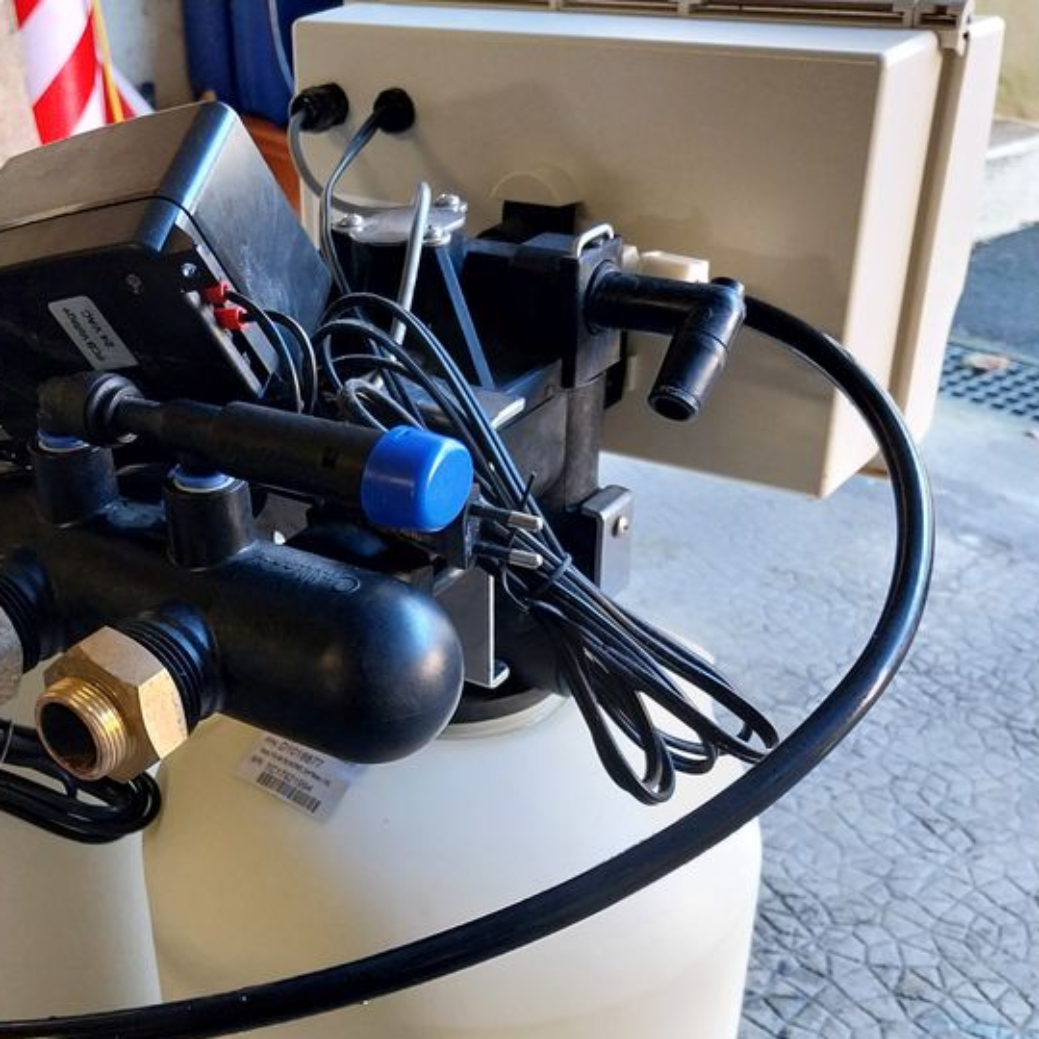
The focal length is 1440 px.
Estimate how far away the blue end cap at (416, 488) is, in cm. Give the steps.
Opposite edges: (360, 482), (473, 481)
Actual size ~ 2.9 cm
Size in pixels = sqrt((473 - 360)**2 + (482 - 481)**2) = 113 px
Distance = focal length * actual size / size in pixels = 1440 * 2.9 / 113 = 37.0 cm
